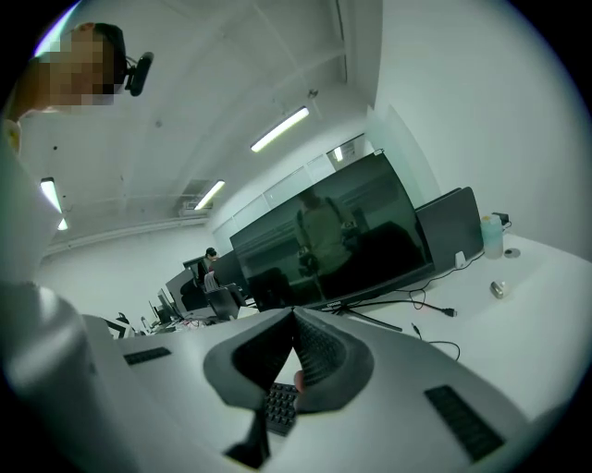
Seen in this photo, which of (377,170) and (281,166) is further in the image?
(281,166)

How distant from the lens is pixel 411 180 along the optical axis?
5.246 ft

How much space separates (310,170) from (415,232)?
2.604 meters

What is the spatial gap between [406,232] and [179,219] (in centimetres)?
446.8

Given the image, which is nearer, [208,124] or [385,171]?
[385,171]

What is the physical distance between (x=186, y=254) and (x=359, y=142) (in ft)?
16.465

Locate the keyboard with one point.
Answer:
(279, 407)

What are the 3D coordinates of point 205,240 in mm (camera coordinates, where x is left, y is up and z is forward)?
(2839, -50, 4035)

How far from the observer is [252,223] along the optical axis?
1.635 ft

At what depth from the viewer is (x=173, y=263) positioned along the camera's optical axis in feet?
9.526

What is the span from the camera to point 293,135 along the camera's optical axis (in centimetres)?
239.7

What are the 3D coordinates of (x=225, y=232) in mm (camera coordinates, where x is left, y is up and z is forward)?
(1920, 187, 3633)

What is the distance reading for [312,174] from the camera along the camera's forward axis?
255.9 centimetres

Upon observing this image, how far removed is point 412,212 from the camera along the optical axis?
299mm

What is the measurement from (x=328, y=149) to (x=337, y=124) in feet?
1.719

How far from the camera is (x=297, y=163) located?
2.565 meters

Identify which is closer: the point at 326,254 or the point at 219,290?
the point at 326,254

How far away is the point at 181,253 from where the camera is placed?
3.199 metres
